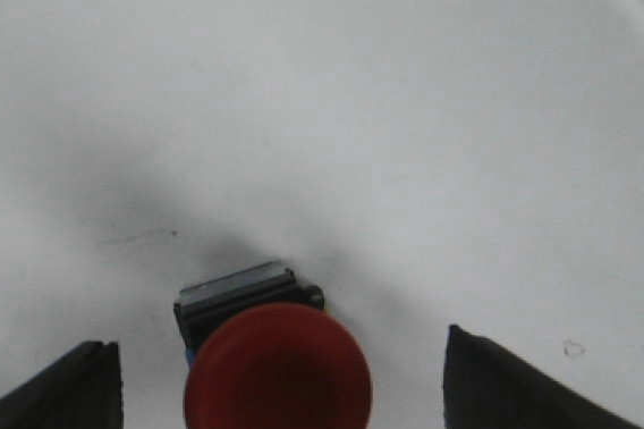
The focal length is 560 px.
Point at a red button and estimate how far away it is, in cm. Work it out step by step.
Location: (279, 385)
Endpoints: (185, 398), (371, 398)
Size in the image = 371 - 185 = 186 px
Physical size ≈ 3.8 cm
Distance from the camera = focal length · physical size / size in the image = 560 · 3.8 / 186 = 11.4 cm
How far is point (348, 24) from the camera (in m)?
0.18
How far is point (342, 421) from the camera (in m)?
0.11
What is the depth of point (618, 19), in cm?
20.4
